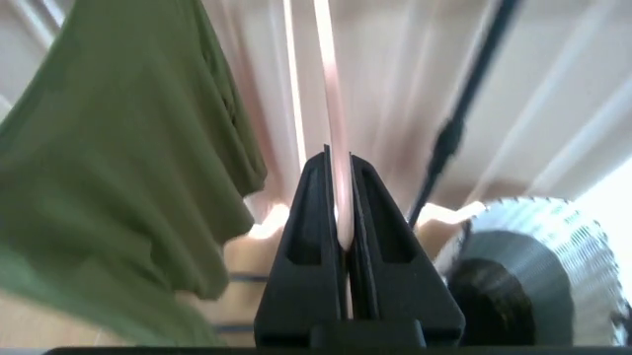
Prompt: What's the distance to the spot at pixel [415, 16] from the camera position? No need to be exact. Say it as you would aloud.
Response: five hundred thirty-two millimetres

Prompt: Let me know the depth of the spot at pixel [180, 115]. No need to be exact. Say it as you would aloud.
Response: five hundred twenty-nine millimetres

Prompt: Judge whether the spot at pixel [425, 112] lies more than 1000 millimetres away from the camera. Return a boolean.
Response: false

